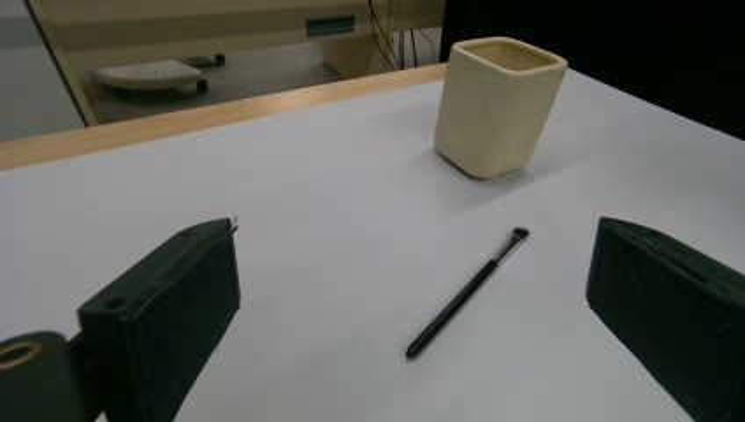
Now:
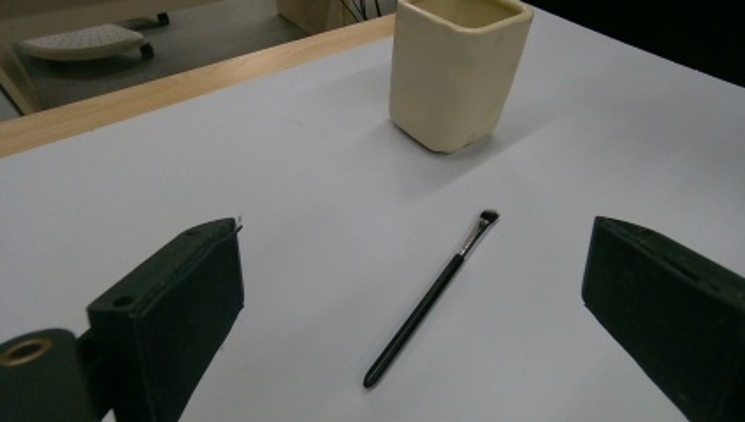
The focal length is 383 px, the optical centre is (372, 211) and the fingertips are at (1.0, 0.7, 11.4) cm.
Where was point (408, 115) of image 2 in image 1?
[451, 143]
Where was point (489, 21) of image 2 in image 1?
[529, 67]
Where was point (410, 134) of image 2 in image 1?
[451, 160]
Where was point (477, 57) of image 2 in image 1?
[516, 95]
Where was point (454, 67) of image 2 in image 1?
[496, 102]
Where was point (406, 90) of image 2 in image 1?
[453, 121]
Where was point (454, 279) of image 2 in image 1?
[488, 280]
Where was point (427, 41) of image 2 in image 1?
[476, 79]
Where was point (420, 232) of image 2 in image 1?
[458, 240]
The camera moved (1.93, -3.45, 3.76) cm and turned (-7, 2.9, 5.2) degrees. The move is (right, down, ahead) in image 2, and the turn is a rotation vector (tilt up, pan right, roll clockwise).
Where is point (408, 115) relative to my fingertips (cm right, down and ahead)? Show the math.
In image 1: (451, 143)
Lens distortion: small
Without the rotation = (451, 143) rotated by (7, -2.9, -5.2) degrees = (424, 88)
Shift in y = 88 - 115 = -27 px
Pixels from centre = 88 - 211 = -123 px
Depth = (focal length · move down - pixels from centre · move ahead) / shift = (383 · (-3.45) - (-123) · 3.76) / (-27) = (-1321.35 - (-462.48)) / (-27) = -858.87 / (-27) = 31.8 cm
Right of the camera = (x - centre x) · depth / focal length = (408 - 372) · 31.8 / 383 = 3.0 cm
Down from the camera = (y - centre y) · depth / focal length = (115 - 211) · 31.8 / 383 = -8.0 cm
From the fingertips = (right, down, depth) - fingertips = (3.0, -8.0, 31.8) - (1.0, 0.7, 11.4) = (2.0, -8.7, 20.4) cm
Is that point where the fingertips would close? no
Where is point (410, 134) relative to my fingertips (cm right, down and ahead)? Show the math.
In image 1: (451, 160)
Lens distortion: small
Without the rotation = (451, 160) rotated by (7, -2.9, -5.2) degrees = (426, 106)
Shift in y = 106 - 134 = -28 px
Pixels from centre = 106 - 211 = -105 px
Depth = (focal length · move down - pixels from centre · move ahead) / shift = (383 · (-3.45) - (-105) · 3.76) / (-28) = (-1321.35 - (-394.8)) / (-28) = -926.55 / (-28) = 33.1 cm
Right of the camera = (x - centre x) · depth / focal length = (410 - 372) · 33.1 / 383 = 3.3 cm
Down from the camera = (y - centre y) · depth / focal length = (134 - 211) · 33.1 / 383 = -6.7 cm
From the fingertips = (right, down, depth) - fingertips = (3.3, -6.7, 33.1) - (1.0, 0.7, 11.4) = (2.3, -7.4, 21.7) cm
Is that point where the fingertips would close? no
